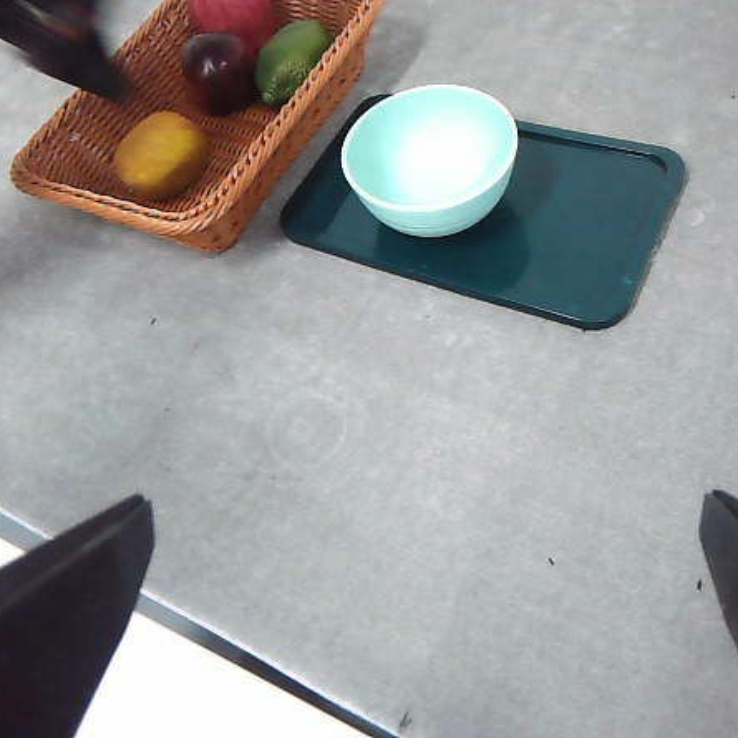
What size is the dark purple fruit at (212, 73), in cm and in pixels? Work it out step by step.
Physical size ≈ 5.3 cm
Opposite edges: (184, 73), (252, 73)
Size in the image = 252 − 184 = 68 px
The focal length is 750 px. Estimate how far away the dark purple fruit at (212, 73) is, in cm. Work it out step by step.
Distance = focal length × physical size ÷ size in the image = 750 × 5.3 ÷ 68 = 58.5 cm
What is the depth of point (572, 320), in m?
0.47
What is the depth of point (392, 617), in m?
0.39
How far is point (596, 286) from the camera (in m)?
0.49
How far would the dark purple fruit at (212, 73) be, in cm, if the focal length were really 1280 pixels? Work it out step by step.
Distance = focal length × physical size ÷ size in the image = 1280 × 5.3 ÷ 68 = 99.8 cm
